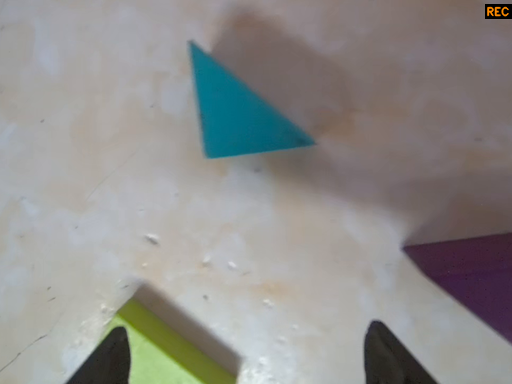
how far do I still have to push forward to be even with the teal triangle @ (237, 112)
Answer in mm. about 56 mm
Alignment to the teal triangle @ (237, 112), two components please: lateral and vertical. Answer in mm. 1 mm left; 43 mm up
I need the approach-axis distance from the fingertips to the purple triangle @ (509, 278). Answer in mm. about 25 mm
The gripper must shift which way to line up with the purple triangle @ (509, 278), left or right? right
